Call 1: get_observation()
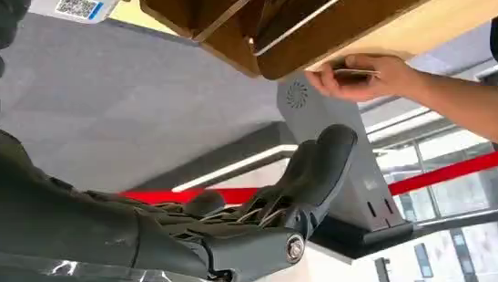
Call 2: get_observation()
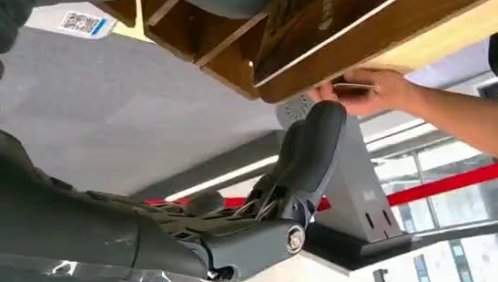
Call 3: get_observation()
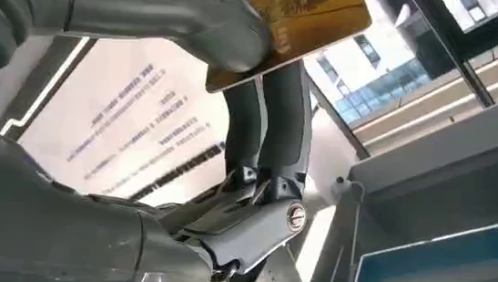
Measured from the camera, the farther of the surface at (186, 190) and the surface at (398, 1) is the surface at (186, 190).
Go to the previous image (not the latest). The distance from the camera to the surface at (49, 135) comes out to 257 cm.
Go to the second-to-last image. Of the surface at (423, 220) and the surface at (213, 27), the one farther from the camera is the surface at (423, 220).
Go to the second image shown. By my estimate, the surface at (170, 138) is 302 cm from the camera.
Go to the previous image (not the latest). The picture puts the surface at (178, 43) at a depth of 15 cm.
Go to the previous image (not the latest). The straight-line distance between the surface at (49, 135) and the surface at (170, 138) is 82 cm.
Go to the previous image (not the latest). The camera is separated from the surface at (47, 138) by 261 cm.
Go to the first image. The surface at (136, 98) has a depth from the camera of 235 cm.
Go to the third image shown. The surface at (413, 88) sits 372 cm from the camera.
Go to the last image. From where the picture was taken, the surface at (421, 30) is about 338 cm away.
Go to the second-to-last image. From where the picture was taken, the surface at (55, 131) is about 252 cm away.
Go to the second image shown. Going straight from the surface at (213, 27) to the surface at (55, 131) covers 266 cm.
